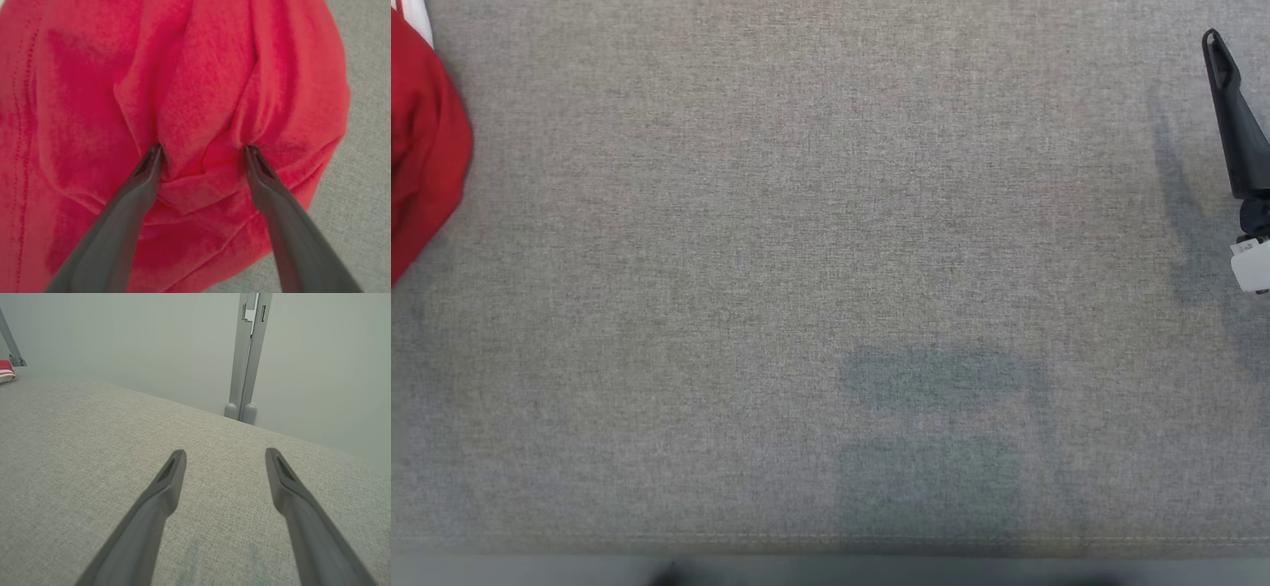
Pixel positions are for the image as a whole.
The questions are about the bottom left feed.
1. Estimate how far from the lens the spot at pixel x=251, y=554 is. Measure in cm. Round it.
around 15 centimeters
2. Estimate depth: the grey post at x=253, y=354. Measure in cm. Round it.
around 51 centimeters
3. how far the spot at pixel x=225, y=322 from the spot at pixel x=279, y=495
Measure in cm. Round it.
around 51 centimeters
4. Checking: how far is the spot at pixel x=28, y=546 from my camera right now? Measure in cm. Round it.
around 15 centimeters
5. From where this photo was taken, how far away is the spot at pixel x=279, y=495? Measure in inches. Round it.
around 3 inches
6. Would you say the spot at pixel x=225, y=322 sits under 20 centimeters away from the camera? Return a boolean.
false
